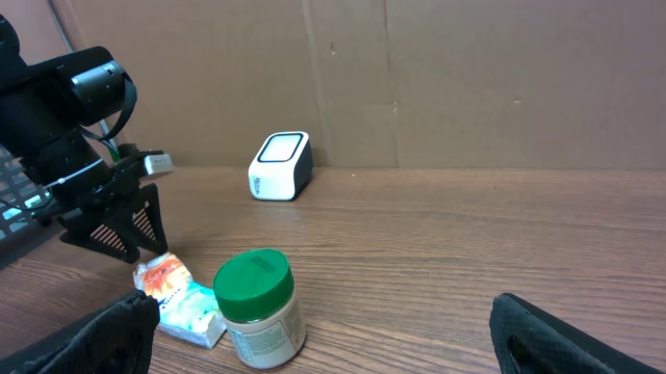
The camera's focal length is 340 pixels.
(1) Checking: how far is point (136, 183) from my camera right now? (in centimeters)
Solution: Roughly 36.1 centimeters
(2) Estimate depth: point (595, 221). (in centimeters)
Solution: Roughly 40.6 centimeters
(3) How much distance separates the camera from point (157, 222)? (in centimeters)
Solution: Roughly 38.3 centimeters
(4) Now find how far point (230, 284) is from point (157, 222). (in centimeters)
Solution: Roughly 16.1 centimeters
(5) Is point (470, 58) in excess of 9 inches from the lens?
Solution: Yep
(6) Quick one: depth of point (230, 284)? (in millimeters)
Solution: Roughly 277 millimeters
